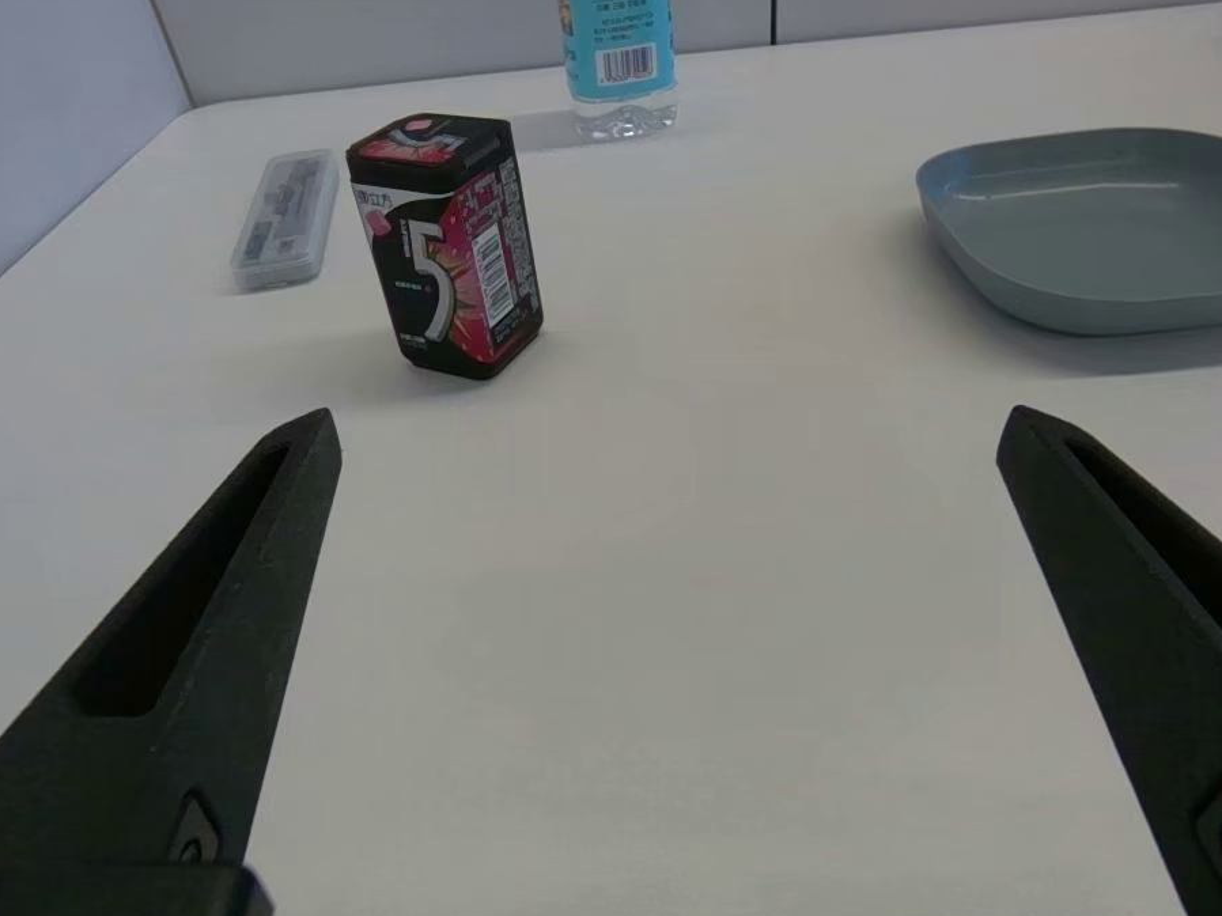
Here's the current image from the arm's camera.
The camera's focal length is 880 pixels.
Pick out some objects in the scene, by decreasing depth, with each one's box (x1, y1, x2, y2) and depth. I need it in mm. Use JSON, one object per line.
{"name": "clear plastic case", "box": [231, 149, 340, 289], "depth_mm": 400}
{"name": "black gum box", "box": [347, 113, 542, 379], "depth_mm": 269}

